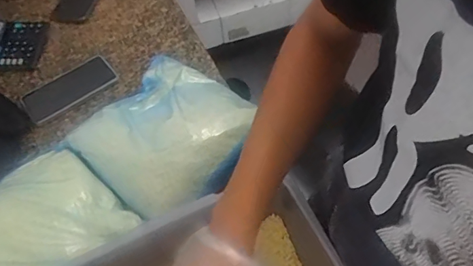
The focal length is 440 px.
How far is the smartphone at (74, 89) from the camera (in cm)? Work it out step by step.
Edge pixels: (26, 112), (110, 65)
True span across the line of sight: about 17.6 cm
Span in the image = sqrt((110 - 26)^2 + (112 - 65)^2) = 96 px
Distance from the camera = focal length * true span / span in the image = 440 * 17.6 / 96 = 80.7 cm
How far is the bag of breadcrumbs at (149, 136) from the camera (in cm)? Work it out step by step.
Edge pixels: (116, 194), (226, 86)
True span across the line of sight: about 24.5 cm
Span in the image = sqrt((226 - 116)^2 + (194 - 86)^2) = 154 px
Distance from the camera = focal length * true span / span in the image = 440 * 24.5 / 154 = 70.0 cm
